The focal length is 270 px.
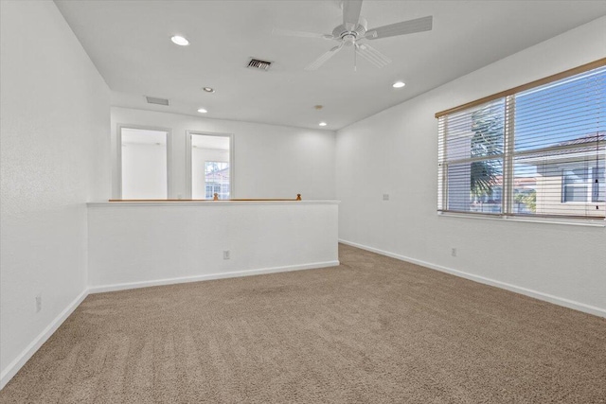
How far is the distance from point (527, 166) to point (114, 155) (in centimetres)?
631

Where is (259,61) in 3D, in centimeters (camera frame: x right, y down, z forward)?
(-53, -172, 336)

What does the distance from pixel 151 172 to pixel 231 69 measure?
6559 mm

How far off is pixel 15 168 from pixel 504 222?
178 inches

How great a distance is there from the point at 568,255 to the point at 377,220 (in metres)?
2.91

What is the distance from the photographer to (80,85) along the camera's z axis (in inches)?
113

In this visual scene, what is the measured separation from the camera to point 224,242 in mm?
3674

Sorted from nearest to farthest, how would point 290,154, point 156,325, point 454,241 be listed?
point 156,325 → point 454,241 → point 290,154

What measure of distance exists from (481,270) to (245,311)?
2.97 m

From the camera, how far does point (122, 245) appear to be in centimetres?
319

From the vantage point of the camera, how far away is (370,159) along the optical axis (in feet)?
18.4

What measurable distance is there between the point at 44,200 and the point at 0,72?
0.93 m

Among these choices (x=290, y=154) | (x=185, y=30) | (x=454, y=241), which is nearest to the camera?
(x=185, y=30)

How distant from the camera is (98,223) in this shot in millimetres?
3102

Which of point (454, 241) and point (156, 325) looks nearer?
point (156, 325)

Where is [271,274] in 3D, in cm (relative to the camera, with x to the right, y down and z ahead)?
(-44, 102, 383)

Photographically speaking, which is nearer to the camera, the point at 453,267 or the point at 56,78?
the point at 56,78

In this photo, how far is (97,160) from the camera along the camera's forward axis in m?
3.41

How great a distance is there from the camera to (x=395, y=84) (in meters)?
4.00

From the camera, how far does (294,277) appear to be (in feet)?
12.1

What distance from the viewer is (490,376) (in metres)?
1.64

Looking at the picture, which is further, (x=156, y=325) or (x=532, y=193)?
(x=532, y=193)

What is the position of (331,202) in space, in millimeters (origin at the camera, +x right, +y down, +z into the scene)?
(453, 15, 4289)
